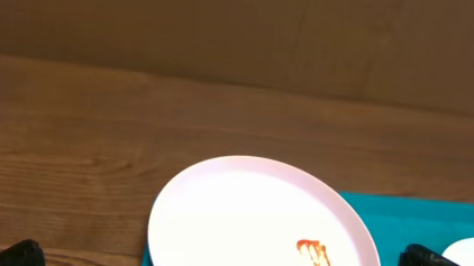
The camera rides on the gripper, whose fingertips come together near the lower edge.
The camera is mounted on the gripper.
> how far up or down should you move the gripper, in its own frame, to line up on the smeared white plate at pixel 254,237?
144 millimetres down
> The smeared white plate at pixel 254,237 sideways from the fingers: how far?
28 millimetres right
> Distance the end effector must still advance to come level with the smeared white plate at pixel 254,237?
About 167 millimetres
